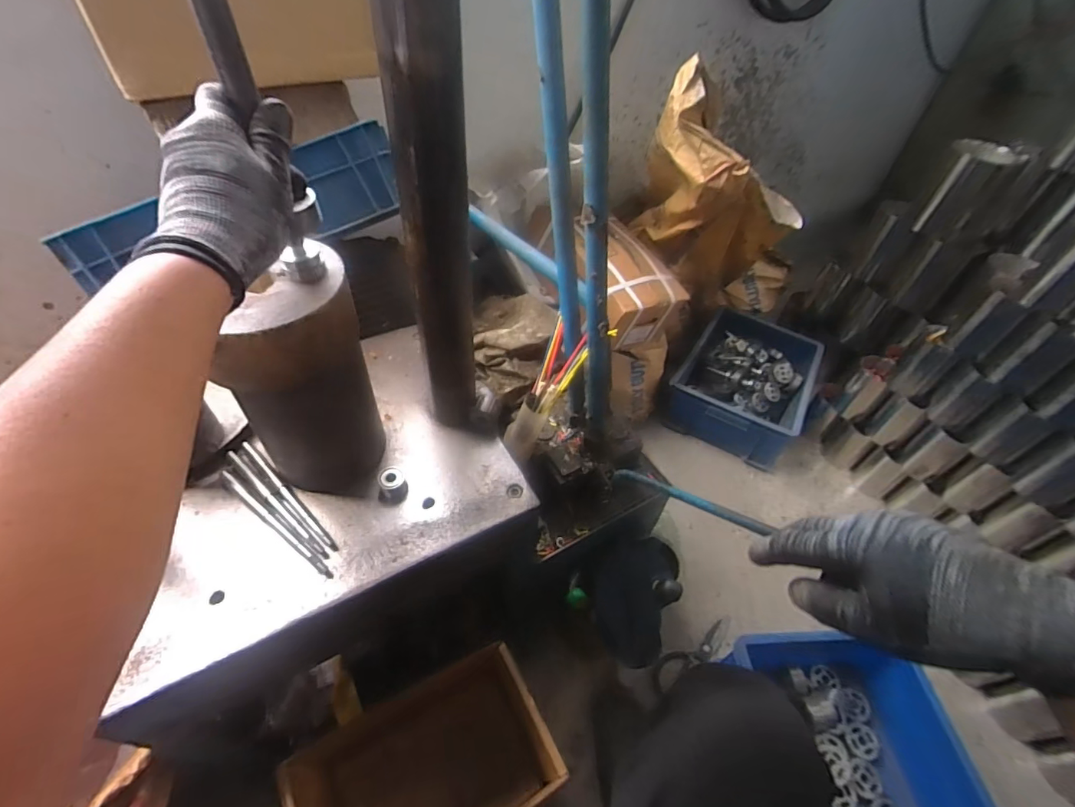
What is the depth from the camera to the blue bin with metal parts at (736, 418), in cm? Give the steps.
Edges: (674, 373), (801, 431)
Physical span across the view ~ 35.9 cm
Span in pixels = sqrt((801 - 674)**2 + (431 - 373)**2) = 140 px
Focal length ~ 480 px
Distance = focal length * physical span / span in pixels = 480 * 35.9 / 140 = 123.1 cm
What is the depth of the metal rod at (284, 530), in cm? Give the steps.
Edges: (221, 473), (333, 573)
Physical span across the view ~ 16.6 cm
Span in pixels = sqrt((333 - 221)**2 + (573 - 473)**2) = 150 px
Distance = focal length * physical span / span in pixels = 480 * 16.6 / 150 = 53.1 cm
